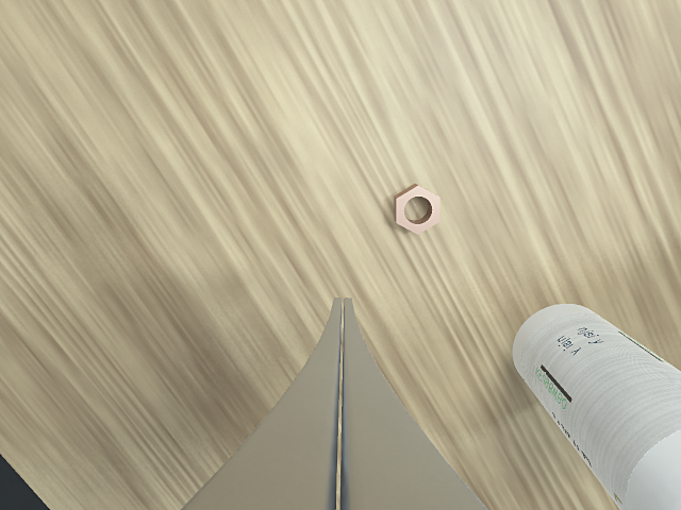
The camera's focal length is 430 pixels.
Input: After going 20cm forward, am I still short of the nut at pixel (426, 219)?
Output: nope
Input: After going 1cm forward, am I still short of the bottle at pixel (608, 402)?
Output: yep
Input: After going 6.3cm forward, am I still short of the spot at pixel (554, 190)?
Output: yep
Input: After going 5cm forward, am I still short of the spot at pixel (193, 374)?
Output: yep
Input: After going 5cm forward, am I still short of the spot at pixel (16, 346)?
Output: yep
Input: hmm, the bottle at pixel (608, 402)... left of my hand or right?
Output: right
